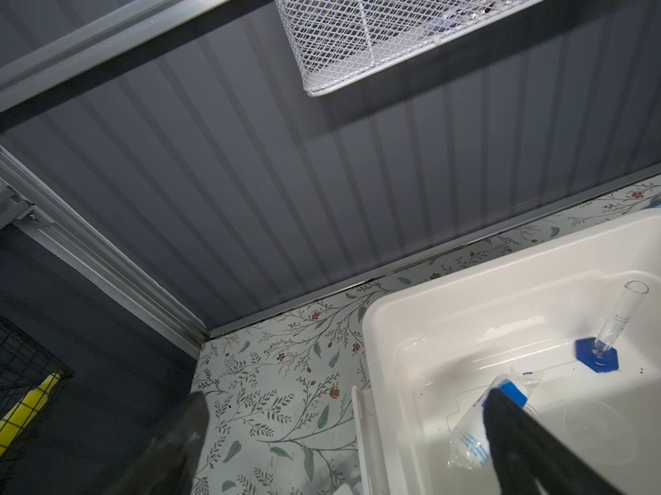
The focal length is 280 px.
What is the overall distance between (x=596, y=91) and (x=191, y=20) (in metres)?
0.581

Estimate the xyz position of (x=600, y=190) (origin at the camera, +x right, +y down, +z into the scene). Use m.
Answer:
(0.520, -0.103, 0.505)

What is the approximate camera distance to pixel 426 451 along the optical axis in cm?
33.7

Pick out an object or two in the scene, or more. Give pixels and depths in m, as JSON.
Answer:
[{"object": "measuring cylinder", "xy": [608, 338], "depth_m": 0.297}]

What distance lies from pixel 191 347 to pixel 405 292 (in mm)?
534

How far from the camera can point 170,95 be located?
369 millimetres

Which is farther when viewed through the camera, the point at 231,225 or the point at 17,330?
the point at 231,225

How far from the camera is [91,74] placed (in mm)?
348

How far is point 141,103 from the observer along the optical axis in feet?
1.218

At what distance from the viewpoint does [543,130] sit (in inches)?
17.44

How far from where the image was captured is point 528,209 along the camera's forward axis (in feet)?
1.767

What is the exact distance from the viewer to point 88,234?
1.528 feet

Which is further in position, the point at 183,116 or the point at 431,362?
the point at 183,116

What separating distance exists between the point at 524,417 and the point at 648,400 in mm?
382

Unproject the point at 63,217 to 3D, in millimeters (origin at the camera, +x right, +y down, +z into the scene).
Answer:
(-399, -42, 439)

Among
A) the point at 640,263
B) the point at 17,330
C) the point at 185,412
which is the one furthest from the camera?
the point at 640,263

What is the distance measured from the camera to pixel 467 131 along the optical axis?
0.432 metres

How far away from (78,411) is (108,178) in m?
0.308
